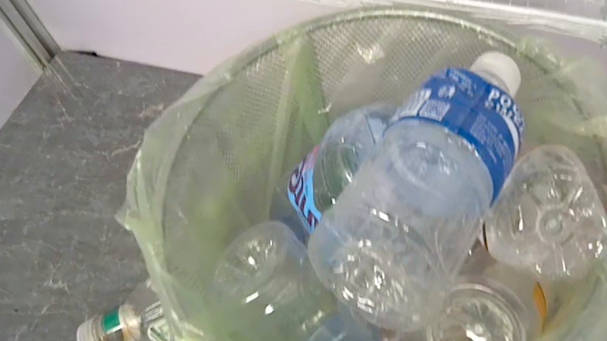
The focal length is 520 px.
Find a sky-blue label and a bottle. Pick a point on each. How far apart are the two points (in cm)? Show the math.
Sky-blue label: at (457, 98), depth ≈ 25.6 cm
Bottle: at (390, 244), depth ≈ 20.9 cm
Gap across the image ≈ 7.3 cm
Depth gap = 25.6 − 20.9 = 4.7 cm
Total distance = √(gap across the image² + depth gap²) = √(7.3² + 4.7²) = 8.7 cm
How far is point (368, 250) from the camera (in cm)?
20.8
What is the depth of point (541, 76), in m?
0.313
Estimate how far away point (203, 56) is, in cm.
72.3
